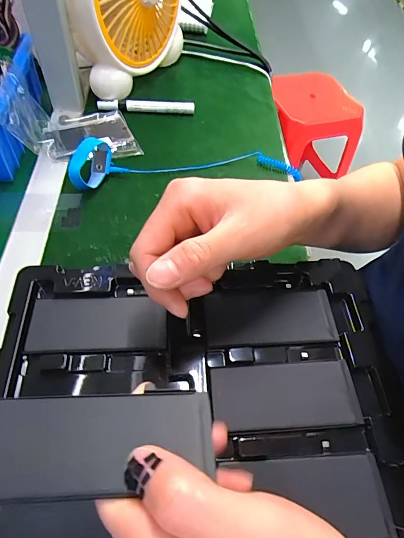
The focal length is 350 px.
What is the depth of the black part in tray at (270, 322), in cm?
27.0
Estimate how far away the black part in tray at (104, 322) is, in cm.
26.0
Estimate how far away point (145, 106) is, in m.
0.514
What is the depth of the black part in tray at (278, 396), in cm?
23.7
